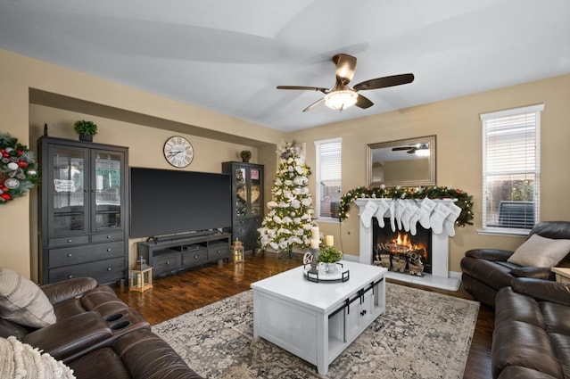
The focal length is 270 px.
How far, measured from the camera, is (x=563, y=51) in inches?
109

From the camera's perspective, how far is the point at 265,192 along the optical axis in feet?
20.7

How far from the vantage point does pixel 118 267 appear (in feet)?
12.4

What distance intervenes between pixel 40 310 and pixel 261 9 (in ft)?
8.58

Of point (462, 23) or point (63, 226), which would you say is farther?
point (63, 226)

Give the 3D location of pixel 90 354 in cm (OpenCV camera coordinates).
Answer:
(-107, 91, 146)

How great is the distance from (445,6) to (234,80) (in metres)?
2.33

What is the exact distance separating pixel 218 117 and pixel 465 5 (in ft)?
12.1

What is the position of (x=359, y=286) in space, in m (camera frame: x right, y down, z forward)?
(0.67, 0.88, 2.41)

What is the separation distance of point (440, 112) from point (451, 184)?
114cm

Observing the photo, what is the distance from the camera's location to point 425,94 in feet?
12.9

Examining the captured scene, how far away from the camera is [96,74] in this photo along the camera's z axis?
3.22m

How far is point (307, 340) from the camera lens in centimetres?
208

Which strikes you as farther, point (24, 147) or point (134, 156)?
point (134, 156)

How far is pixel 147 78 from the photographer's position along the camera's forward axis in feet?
11.0

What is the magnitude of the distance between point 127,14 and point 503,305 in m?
3.86

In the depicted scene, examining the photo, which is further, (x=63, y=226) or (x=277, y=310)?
(x=63, y=226)

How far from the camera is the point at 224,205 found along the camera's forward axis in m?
5.31

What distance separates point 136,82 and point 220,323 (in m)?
3.13

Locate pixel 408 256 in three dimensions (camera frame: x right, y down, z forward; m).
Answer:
(2.03, 1.10, 4.38)

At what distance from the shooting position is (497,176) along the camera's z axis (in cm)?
376

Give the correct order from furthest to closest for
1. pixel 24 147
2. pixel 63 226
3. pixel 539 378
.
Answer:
pixel 63 226 → pixel 24 147 → pixel 539 378

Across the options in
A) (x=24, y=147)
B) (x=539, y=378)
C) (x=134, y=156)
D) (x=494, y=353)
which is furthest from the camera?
(x=134, y=156)
